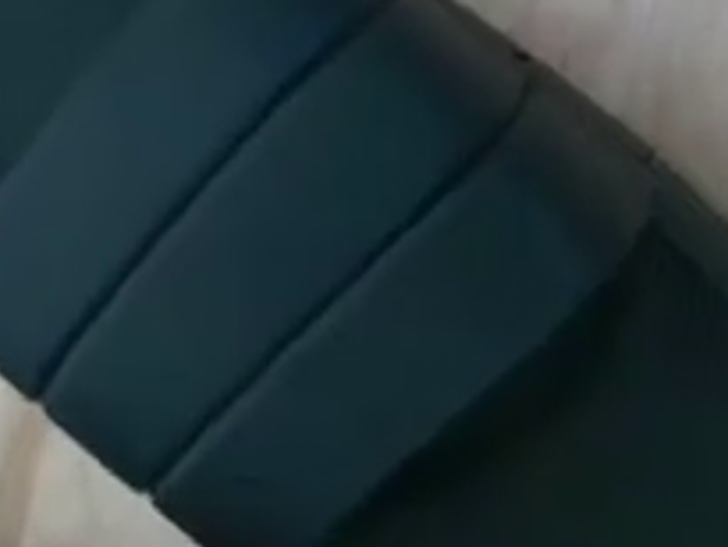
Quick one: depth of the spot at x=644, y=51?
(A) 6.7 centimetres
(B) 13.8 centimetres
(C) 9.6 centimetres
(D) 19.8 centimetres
D

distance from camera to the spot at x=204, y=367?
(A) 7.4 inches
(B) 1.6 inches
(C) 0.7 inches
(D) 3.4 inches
A

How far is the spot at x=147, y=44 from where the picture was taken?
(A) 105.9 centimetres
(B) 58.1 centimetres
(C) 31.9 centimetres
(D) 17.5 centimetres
D

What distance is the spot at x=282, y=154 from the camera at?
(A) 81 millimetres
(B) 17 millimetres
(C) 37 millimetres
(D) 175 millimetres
D

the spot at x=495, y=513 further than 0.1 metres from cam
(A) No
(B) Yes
B

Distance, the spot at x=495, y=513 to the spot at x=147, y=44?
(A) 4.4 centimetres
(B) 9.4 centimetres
B

